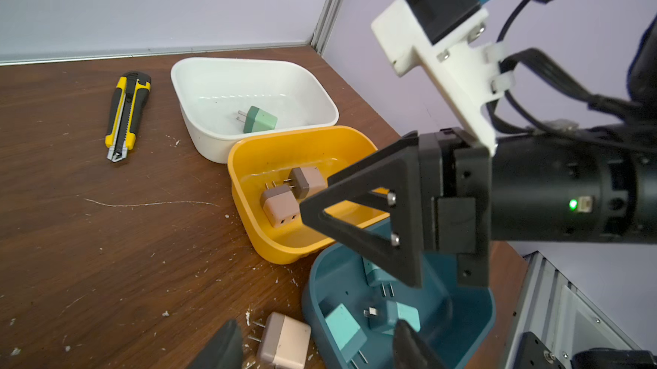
### Which way should you move, and how far in each direction, so you point directly at the yellow-black utility knife at (x=130, y=98) (inches)?
10.4 to the left; 1.0 up

### Which of the two, the yellow bin at (x=264, y=156) or the blue bin at (x=455, y=308), is closer to the fingers of the gripper?
yellow bin

### how far do the fingers have to go forward to get to the yellow-black utility knife at (x=130, y=98)
(in inches) Just the number.
12.3

